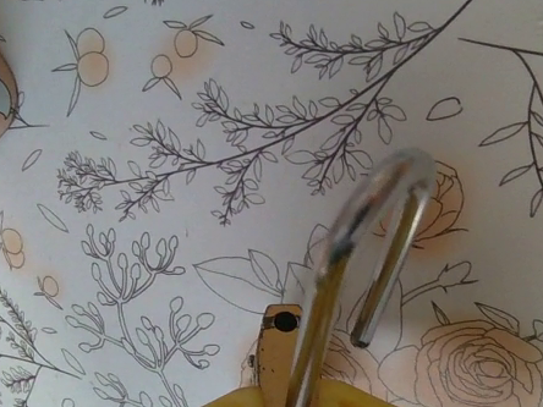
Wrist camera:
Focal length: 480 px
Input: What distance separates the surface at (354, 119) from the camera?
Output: 10.4 centimetres.
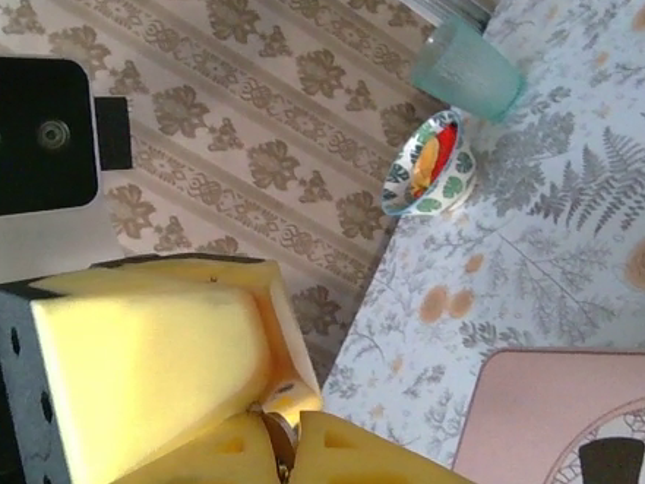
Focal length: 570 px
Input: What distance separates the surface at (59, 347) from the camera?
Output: 8.9 centimetres.
